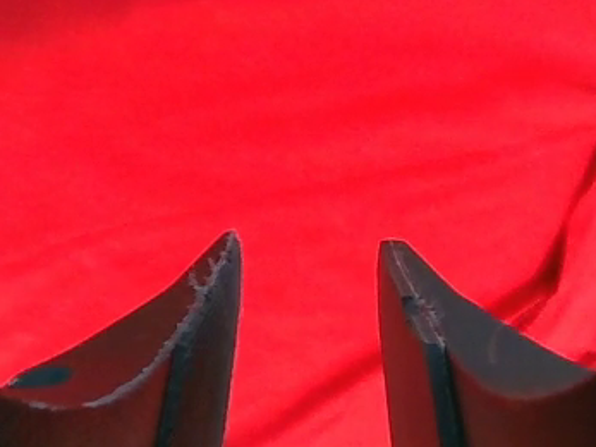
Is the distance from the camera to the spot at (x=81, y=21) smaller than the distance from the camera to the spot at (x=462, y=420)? no
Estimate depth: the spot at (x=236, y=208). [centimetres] about 24.8 centimetres
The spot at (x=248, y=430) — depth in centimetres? about 31.8 centimetres
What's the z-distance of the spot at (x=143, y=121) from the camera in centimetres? about 21.0 centimetres
